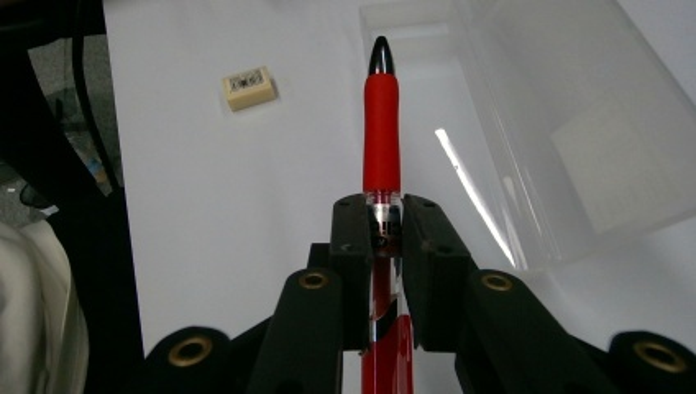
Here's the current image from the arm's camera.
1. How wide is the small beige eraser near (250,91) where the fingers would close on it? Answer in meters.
About 0.031 meters across.
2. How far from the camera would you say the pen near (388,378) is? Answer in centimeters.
8.5 centimeters or so.
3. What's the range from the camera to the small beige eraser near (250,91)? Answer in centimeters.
About 24.3 centimeters from the camera.
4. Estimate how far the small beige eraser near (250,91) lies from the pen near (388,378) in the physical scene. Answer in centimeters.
approx 21.0 centimeters
